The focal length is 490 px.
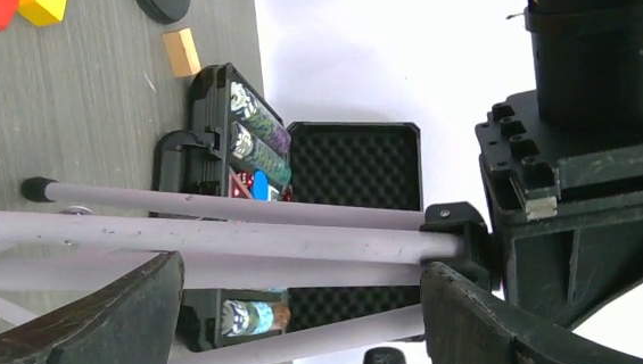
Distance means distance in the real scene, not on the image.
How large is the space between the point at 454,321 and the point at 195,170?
0.472 meters

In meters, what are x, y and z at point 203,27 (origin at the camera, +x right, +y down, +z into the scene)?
(-0.156, -0.202, 0.651)

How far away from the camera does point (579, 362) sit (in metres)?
0.069

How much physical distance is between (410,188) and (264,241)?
0.598 metres

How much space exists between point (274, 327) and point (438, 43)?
19.68 inches

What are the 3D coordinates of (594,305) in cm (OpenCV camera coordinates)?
(10.6, 4.8, 19.0)

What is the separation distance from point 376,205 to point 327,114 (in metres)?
0.184

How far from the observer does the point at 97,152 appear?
0.440 m

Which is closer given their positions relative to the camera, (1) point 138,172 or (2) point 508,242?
(2) point 508,242

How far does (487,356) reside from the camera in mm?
92

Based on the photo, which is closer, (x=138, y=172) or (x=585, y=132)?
(x=585, y=132)

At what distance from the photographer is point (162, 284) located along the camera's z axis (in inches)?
5.02

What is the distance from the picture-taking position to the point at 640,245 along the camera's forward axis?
175mm

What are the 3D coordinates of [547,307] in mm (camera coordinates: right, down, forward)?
(88, 49, 191)

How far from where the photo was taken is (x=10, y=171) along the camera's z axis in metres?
0.351

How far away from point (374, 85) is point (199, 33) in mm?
302

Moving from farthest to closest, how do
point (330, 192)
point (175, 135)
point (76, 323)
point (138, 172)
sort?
point (330, 192) → point (175, 135) → point (138, 172) → point (76, 323)

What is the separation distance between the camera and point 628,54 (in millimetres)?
148

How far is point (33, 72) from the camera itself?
0.380 m

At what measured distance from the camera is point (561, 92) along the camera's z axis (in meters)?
0.166

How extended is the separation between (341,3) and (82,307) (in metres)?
0.794

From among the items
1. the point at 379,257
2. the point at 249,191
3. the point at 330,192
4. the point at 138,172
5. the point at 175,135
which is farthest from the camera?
the point at 330,192

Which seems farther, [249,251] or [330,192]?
[330,192]
